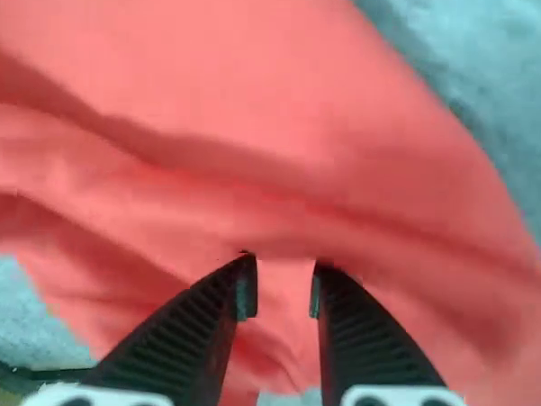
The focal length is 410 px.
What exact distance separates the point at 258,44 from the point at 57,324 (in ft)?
0.611

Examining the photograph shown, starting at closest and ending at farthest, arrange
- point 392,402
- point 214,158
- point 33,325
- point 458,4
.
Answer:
point 392,402 → point 458,4 → point 214,158 → point 33,325

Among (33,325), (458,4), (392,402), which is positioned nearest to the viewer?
(392,402)

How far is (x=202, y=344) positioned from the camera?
9.3cm

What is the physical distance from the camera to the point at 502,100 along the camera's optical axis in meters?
0.105

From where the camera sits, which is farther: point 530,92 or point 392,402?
point 530,92

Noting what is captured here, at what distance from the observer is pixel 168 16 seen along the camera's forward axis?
10.4 cm

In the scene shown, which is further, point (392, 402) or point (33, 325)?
point (33, 325)

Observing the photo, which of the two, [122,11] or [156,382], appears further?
[122,11]

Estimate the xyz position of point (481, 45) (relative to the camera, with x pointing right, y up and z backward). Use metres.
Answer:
(0.050, 0.037, -0.097)

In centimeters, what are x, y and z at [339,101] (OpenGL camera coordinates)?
(1.9, 2.7, -10.9)

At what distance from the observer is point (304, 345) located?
0.556 ft

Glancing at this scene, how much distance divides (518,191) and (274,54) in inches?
3.26

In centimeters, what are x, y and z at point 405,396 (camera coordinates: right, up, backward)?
(2.4, -3.4, -7.3)

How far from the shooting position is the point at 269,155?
0.403ft

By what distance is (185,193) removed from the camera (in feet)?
0.466

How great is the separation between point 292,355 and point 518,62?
0.133 metres

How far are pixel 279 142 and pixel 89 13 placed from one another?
0.061m

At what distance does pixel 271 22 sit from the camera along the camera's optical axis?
99mm

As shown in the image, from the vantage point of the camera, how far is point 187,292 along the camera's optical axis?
0.112m

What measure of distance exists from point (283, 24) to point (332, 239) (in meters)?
0.069

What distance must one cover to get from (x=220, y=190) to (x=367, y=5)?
73 mm

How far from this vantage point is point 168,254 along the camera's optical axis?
15.5 centimetres
